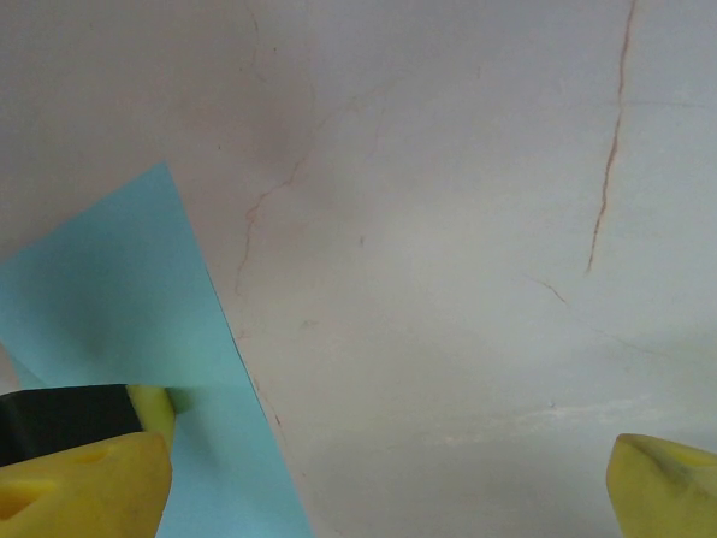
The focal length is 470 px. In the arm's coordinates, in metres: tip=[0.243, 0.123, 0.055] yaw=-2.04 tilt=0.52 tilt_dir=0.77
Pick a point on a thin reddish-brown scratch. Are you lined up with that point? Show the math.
Thin reddish-brown scratch: at (599, 219)
Going straight down, the gripper lands at: (464, 369)
Offset right in the picture ≈ 0.029 m
Offset up in the picture ≈ 0.044 m
Picture right, in the arm's axes = (cos(yaw), sin(yaw)) = (cos(-2.04), sin(-2.04)) = (-0.452, -0.892)
Picture up, in the arm's axes = (-sin(yaw), cos(yaw)) = (0.892, -0.452)
Move = offset right × picture right + offset up × picture up = 0.029 × (-0.452, -0.892) + 0.044 × (0.892, -0.452) = (0.026, -0.046) m
Target = tip + move = (0.243, 0.123) + (0.026, -0.046) = (0.269, 0.077) m
Distance to move = √(0.026² + (-0.046)²) = 0.053 m
Lined up (within 0.02 m)? 0.053 ≥ 0.02, so no
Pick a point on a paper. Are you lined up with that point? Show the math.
Paper: at (108, 301)
Going straight down, the gripper lands at: (464, 369)
Offset right in the picture ≈ -0.164 m
Offset up in the picture ≈ -0.007 m, ignoring height (the point only appears above the landing spot because of the viewpoint)
Picture right, in the arm's axes = (cos(yaw), sin(yaw)) = (cos(-2.04), sin(-2.04)) = (-0.452, -0.892)
Picture up, in the arm's axes = (-sin(yaw), cos(yaw)) = (0.892, -0.452)
Move = offset right × picture right + offset up × picture up = -0.164 × (-0.452, -0.892) + (-0.007) × (0.892, -0.452) = (0.068, 0.149) m
Target = tip + move = (0.243, 0.123) + (0.068, 0.149) = (0.311, 0.272) m
Distance to move = √(0.068² + 0.149²) = 0.164 m
Lined up (within 0.02 m)? 0.164 ≥ 0.02, so no
